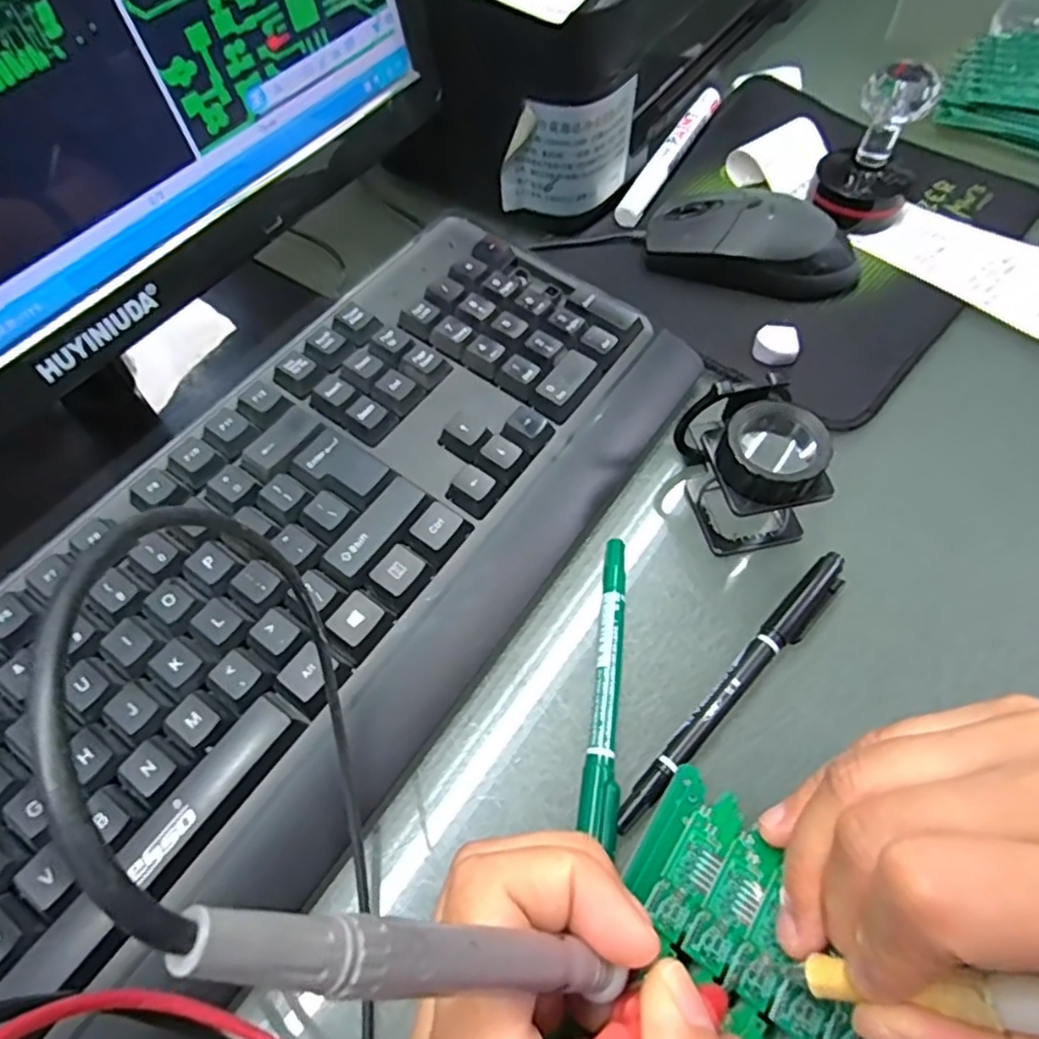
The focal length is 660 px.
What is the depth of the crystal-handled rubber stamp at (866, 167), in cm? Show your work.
Edge pixels: (906, 60), (849, 233)
True span across the line of sight ≈ 10.1 cm
Span in pixels = √((906 − 849)² + (233 − 60)²) = 182 px
Distance = focal length × true span ÷ span in pixels = 660 × 10.1 ÷ 182 = 36.6 cm
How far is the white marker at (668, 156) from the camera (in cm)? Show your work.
Edge pixels: (716, 86), (619, 226)
True span across the line of sight ≈ 10.9 cm
Span in pixels = √((716 − 619)² + (226 − 86)²) = 170 px
Distance = focal length × true span ÷ span in pixels = 660 × 10.9 ÷ 170 = 42.3 cm
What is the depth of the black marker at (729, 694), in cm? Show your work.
Edge pixels: (842, 558), (617, 829)
True span across the line of sight ≈ 13.2 cm
Span in pixels = √((842 − 617)² + (829 − 558)²) = 352 px
Distance = focal length × true span ÷ span in pixels = 660 × 13.2 ÷ 352 = 24.8 cm
